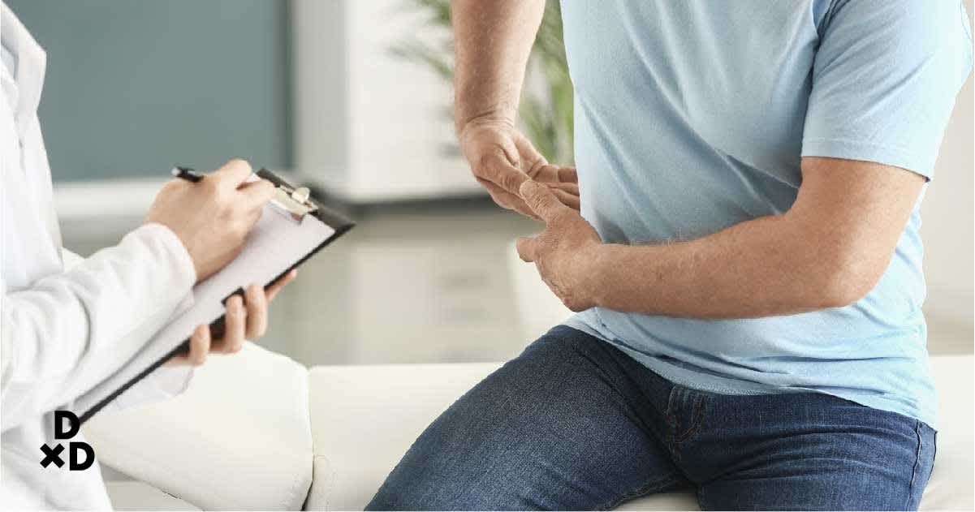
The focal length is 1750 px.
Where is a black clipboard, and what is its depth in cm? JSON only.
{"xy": [279, 206], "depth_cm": 149.2}
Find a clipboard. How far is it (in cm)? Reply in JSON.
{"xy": [253, 264], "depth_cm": 146.7}
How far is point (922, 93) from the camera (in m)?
1.57
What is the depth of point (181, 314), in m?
1.45
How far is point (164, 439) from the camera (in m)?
1.89
